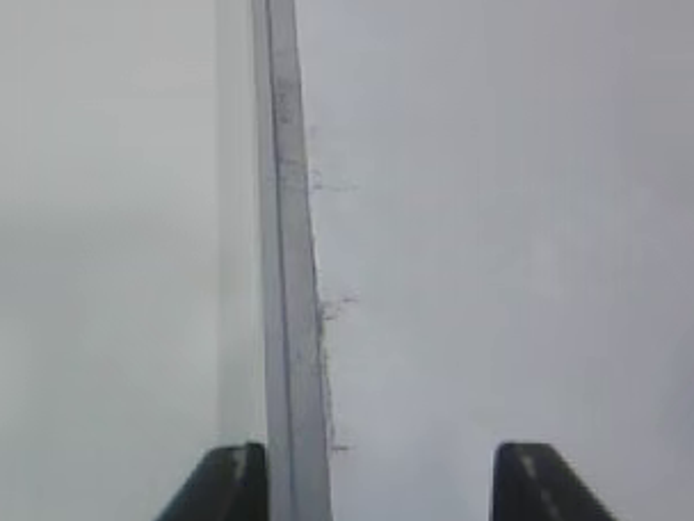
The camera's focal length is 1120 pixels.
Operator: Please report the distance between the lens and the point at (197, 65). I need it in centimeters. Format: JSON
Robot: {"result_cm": 44.8}
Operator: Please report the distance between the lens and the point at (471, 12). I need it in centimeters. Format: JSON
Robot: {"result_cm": 46.0}
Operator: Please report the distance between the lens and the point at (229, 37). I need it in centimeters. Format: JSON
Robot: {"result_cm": 45.8}
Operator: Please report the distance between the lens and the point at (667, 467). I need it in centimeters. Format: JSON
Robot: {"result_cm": 33.8}
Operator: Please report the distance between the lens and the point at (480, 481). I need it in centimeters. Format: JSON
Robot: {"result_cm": 33.6}
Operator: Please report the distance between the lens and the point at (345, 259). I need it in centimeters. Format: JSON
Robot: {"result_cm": 38.6}
